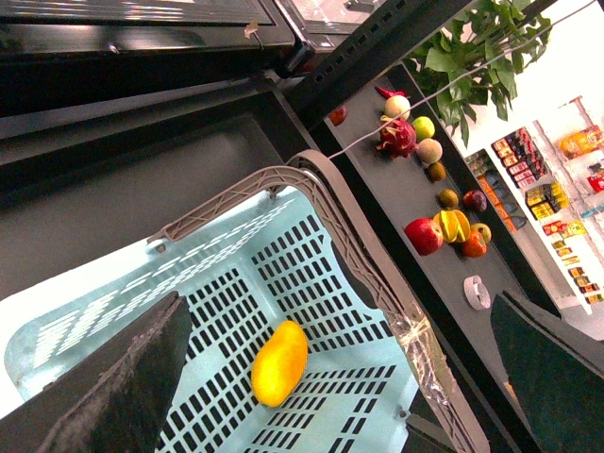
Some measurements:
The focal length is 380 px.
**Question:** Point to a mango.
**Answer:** (279, 362)

